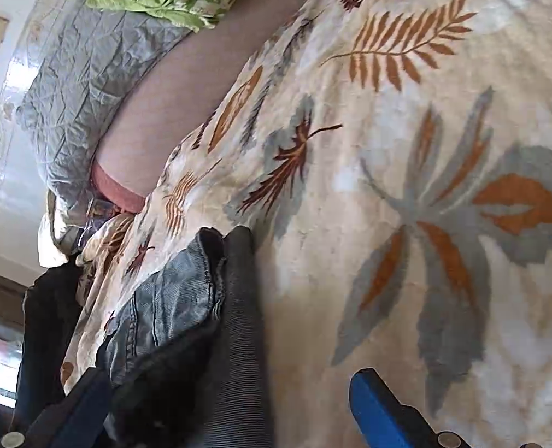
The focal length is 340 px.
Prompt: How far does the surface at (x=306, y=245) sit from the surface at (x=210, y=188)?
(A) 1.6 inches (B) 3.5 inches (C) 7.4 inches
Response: (C) 7.4 inches

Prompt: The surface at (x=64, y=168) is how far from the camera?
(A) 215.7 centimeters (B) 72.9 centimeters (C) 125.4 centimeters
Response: (B) 72.9 centimeters

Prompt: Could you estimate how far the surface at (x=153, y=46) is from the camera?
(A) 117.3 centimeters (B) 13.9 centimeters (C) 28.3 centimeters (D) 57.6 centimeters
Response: (D) 57.6 centimeters

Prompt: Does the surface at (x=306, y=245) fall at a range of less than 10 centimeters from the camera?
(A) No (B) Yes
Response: (A) No

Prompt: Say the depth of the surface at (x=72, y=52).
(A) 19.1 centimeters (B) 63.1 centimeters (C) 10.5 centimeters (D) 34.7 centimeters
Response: (B) 63.1 centimeters

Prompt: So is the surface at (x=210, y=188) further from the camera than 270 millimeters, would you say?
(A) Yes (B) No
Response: (A) Yes

